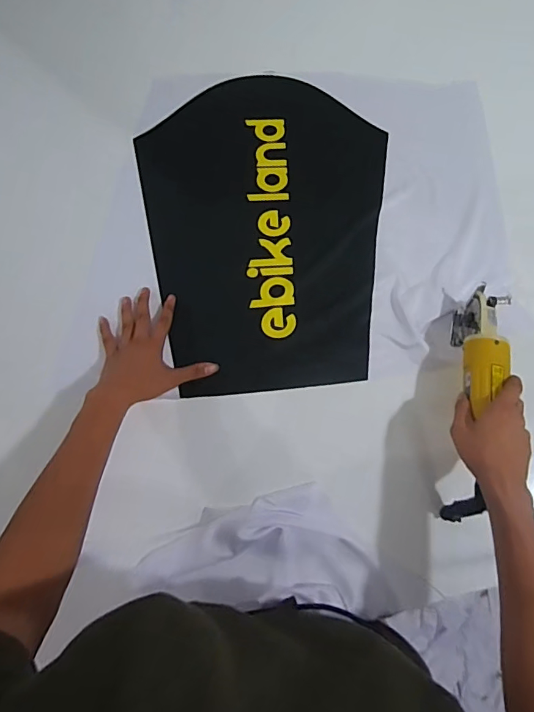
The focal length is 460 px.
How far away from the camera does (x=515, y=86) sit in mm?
852

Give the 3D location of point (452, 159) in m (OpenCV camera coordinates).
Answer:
(0.336, -0.357, 0.751)

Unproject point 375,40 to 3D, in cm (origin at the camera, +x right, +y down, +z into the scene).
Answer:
(25.2, -74.1, 94.7)

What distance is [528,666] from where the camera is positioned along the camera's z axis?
0.44m

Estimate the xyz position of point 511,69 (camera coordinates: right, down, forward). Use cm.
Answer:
(52.8, -61.9, 84.9)

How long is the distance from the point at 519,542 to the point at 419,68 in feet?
3.21

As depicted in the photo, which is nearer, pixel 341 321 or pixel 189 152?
pixel 341 321

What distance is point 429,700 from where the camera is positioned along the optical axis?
14.48 inches

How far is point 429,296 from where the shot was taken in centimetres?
68.4

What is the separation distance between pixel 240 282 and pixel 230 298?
0.03m

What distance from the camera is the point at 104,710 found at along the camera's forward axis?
0.30m

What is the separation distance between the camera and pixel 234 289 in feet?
2.33

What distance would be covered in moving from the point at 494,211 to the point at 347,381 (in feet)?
1.28

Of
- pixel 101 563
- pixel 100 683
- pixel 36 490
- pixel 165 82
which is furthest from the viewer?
pixel 165 82

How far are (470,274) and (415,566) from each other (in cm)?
42.2

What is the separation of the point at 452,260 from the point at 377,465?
337 millimetres

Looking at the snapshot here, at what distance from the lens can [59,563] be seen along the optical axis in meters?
0.50

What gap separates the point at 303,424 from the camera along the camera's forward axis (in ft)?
2.20

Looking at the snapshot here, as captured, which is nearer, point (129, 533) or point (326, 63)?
point (129, 533)

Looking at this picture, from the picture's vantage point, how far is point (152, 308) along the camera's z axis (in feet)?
2.31

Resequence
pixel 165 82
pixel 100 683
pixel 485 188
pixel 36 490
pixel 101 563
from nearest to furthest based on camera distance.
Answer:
pixel 100 683, pixel 36 490, pixel 101 563, pixel 485 188, pixel 165 82

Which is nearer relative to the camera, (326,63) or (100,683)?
(100,683)

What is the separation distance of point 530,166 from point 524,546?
31.07 inches
